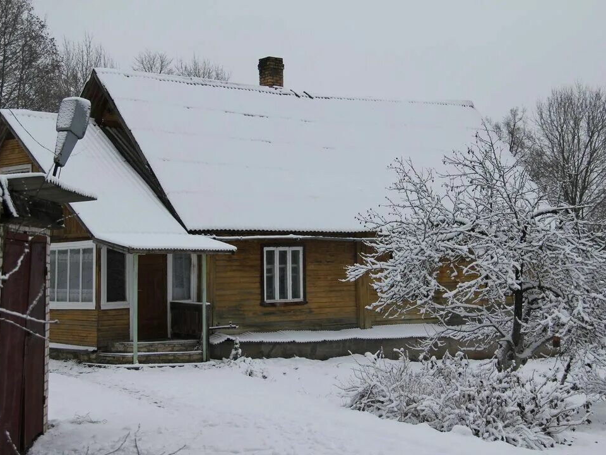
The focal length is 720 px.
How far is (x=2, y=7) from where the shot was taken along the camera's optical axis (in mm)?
25366

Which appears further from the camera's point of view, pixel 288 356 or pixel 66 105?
pixel 288 356

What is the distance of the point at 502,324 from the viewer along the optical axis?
475 inches

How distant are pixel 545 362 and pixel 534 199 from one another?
695cm

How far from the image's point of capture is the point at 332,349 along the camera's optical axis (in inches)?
651

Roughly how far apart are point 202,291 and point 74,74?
24.1 m

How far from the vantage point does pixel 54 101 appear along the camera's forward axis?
3123 cm

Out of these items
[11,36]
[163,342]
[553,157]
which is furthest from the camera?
[553,157]

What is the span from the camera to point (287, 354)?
16130 mm

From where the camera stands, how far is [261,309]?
16904 millimetres

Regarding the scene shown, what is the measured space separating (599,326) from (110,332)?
9.88m

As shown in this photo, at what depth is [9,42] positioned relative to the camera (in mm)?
25536

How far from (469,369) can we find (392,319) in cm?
812

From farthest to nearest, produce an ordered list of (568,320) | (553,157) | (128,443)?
(553,157) → (568,320) → (128,443)

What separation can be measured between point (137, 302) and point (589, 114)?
2858 centimetres

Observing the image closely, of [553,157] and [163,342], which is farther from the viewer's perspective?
[553,157]

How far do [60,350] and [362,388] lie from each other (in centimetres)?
778

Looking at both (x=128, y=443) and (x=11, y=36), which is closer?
(x=128, y=443)

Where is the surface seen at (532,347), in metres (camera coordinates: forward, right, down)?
(11.38, 3.64, 1.90)

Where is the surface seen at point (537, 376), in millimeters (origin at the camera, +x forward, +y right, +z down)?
(14700, 4807, 3048)

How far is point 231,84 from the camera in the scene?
2190 centimetres

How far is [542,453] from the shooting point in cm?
826

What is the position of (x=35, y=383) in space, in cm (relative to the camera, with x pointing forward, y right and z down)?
(803, -297, 173)
